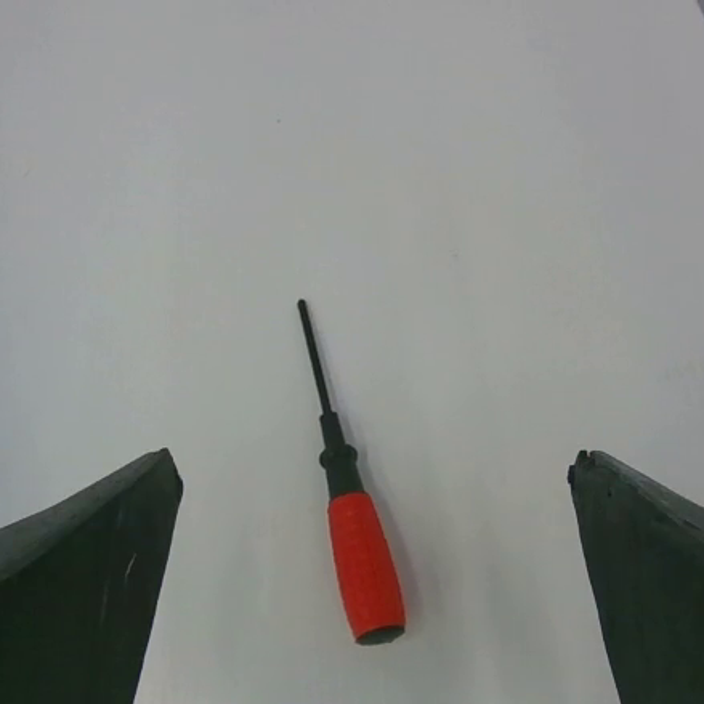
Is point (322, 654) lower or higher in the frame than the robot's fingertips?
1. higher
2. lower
2. lower
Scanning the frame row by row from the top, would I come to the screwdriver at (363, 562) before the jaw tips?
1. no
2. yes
1. no
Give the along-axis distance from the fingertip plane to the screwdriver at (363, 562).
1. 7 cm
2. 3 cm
2. 3 cm
